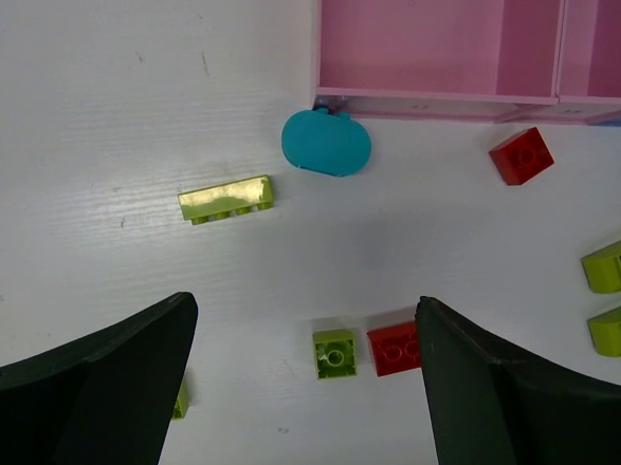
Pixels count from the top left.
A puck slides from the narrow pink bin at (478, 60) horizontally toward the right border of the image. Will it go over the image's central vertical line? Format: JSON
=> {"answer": "no"}
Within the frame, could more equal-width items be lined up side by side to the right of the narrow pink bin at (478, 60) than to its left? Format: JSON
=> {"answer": "no"}
